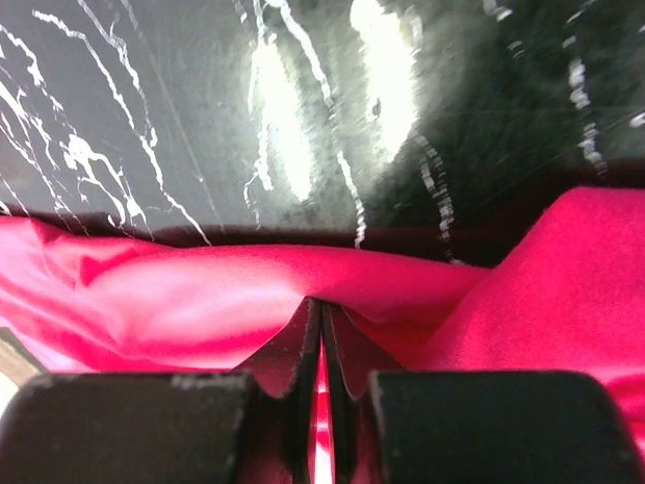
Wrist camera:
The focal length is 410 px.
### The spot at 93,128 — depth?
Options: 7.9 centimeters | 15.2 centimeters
15.2 centimeters

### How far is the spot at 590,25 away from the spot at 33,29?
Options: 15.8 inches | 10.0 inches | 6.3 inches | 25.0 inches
6.3 inches

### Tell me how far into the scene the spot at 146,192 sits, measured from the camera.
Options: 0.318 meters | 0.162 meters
0.162 meters

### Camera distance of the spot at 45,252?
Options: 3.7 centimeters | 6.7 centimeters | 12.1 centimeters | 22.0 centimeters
22.0 centimeters

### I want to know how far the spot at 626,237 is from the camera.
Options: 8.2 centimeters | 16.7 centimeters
8.2 centimeters

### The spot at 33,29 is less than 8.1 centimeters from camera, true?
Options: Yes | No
No

